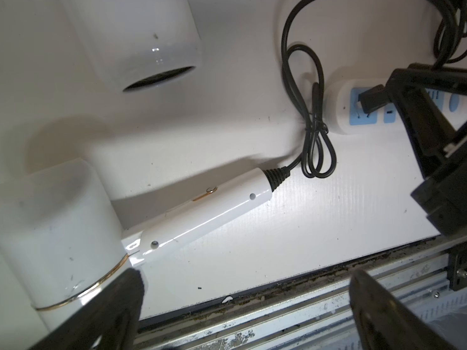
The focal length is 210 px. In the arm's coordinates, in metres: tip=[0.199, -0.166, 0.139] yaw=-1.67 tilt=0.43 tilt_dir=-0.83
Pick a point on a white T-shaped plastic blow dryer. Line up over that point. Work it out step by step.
White T-shaped plastic blow dryer: pixel (199, 214)
Where the gripper would land: (213, 205)
Error right in the image ≈ -0.011 m
Error up in the image ≈ -0.006 m
Image right, in the arm's axes = (cos(yaw), sin(yaw)) = (cos(-1.67), sin(-1.67)) = (-0.099, -0.995)
Image up, in the arm's axes = (-sin(yaw), cos(yaw)) = (0.995, -0.099)
Move = error right · image right + error up · image up = -0.011 · (-0.099, -0.995) + (-0.006) · (0.995, -0.099) = (-0.005, 0.012) m
Goal = tip + move = (0.199, -0.166) + (-0.005, 0.012) = (0.194, -0.154) m
Length of the move = √((-0.005)² + 0.012²) = 0.013 m
Lined up already (within 0.02 m)? 0.013 < 0.02, so yes
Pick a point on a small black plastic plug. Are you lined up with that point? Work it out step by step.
Small black plastic plug: pixel (371, 100)
Where the gripper would land: (213, 205)
Error right in the image ≈ 0.150 m
Error up in the image ≈ 0.087 m
Image right, in the arm's axes = (cos(yaw), sin(yaw)) = (cos(-1.67), sin(-1.67)) = (-0.099, -0.995)
Image up, in the arm's axes = (-sin(yaw), cos(yaw)) = (0.995, -0.099)
Move = error right · image right + error up · image up = 0.150 · (-0.099, -0.995) + 0.087 · (0.995, -0.099) = (0.072, -0.158) m
Goal = tip + move = (0.199, -0.166) + (0.072, -0.158) = (0.271, -0.324) m
Length of the move = √(0.072² + (-0.158)²) = 0.174 m
Lined up (within 0.02 m)? 0.174 ≥ 0.02, so no
